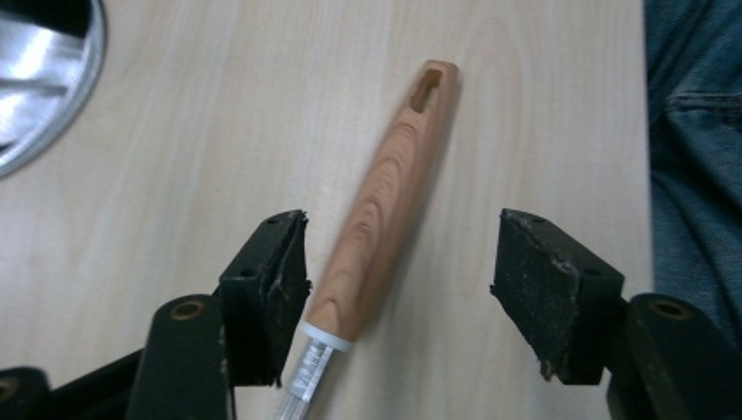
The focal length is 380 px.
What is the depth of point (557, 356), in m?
0.076
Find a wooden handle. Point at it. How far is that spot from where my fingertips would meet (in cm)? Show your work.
Where the fingertips would meet: pixel (403, 235), depth ≈ 11.4 cm
Wooden handle: pixel (370, 242), depth ≈ 14.7 cm
Ahead = object depth − fingertip depth = 14.7 − 11.4 = 3.3 cm
Right of the fingertips ≈ -1.0 cm
Down from the fingertips ≈ 0.5 cm
Total distance = √(ahead² + right² + down²) = √(3.3² + (-1.0)² + 0.5²) = 3.5 cm
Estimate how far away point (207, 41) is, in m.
0.196
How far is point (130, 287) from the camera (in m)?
0.165
